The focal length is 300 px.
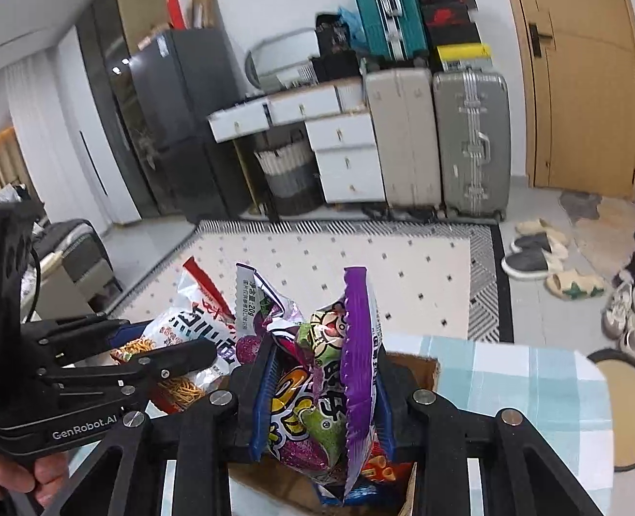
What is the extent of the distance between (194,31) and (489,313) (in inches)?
101.19

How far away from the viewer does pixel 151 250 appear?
7.629 ft

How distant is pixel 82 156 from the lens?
2.69 metres

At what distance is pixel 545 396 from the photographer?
26.8 cm

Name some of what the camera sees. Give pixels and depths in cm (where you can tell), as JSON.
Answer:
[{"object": "purple bag", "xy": [326, 380], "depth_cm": 9.7}, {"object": "open box", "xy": [423, 368], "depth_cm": 26.2}, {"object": "white bag", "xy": [196, 322]}]

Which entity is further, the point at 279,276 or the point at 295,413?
the point at 279,276

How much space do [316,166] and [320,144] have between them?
0.30m

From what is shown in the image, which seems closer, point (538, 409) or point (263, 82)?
point (538, 409)

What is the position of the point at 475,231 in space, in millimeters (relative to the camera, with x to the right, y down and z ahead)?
(851, -149, 1451)

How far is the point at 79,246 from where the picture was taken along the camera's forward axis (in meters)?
1.52

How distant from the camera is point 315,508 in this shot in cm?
23.6

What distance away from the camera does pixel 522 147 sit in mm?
1559

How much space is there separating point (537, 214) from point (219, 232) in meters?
2.22

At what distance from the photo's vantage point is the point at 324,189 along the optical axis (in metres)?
1.87

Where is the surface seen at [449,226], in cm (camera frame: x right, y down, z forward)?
(73.8, -17.9, 154.5)

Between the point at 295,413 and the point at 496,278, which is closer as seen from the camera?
the point at 295,413

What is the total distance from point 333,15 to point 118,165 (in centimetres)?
265.4

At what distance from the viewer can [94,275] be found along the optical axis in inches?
64.41
